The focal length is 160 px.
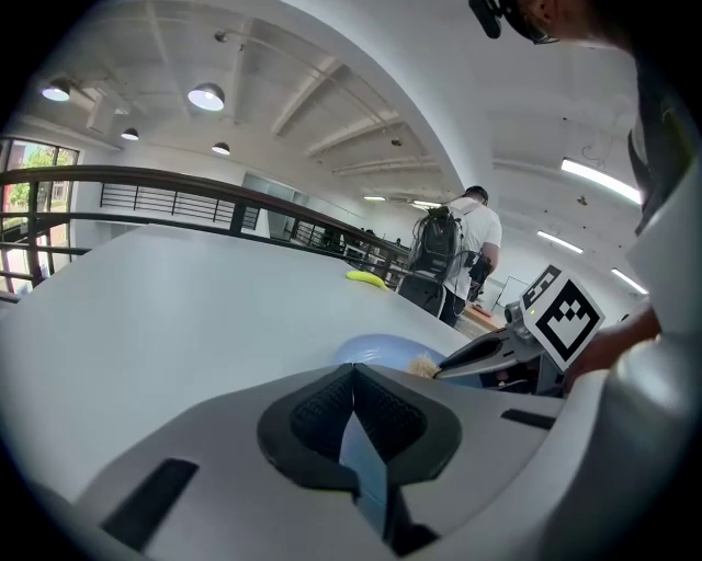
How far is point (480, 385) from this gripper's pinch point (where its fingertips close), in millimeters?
145

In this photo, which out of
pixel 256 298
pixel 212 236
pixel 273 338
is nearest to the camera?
pixel 273 338

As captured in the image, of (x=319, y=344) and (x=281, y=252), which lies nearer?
(x=319, y=344)

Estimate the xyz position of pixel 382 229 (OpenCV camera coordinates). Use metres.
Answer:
(1.131, -1.933, 5.852)

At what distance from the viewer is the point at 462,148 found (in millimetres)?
1531

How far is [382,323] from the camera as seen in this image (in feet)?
1.28

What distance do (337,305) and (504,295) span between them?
5637mm

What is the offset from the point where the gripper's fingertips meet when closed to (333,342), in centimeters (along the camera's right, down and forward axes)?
(-3.6, 4.6, 15.2)

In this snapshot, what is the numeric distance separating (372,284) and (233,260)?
0.54 m

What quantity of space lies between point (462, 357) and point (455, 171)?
2357 mm

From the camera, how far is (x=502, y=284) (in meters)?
3.83

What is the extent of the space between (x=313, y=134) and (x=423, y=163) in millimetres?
3356

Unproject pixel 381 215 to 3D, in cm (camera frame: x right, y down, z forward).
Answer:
(111.3, -250.7, 588.7)

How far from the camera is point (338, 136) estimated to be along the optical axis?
3.65 meters

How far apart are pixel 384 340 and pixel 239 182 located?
21.651 ft

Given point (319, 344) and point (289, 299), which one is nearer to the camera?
point (319, 344)

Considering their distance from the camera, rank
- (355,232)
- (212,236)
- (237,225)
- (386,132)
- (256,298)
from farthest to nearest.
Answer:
(386,132) > (355,232) > (237,225) > (212,236) > (256,298)

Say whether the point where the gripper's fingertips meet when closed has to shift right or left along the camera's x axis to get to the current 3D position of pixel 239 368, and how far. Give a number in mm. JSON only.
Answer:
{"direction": "left", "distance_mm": 129}

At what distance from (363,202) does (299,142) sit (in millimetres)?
3195

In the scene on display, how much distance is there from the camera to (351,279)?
2.225 feet

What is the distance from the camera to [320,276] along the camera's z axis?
569 mm

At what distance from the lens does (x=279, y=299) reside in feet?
1.05

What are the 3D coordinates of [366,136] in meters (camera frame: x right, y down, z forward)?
(0.388, -3.649, 3.338)

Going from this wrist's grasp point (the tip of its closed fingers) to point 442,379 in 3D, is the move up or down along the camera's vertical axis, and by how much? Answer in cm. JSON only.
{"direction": "down", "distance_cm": 6.2}

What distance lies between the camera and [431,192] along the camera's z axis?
468.5 cm

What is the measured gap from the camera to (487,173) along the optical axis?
7.418ft

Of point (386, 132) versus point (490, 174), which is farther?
point (386, 132)
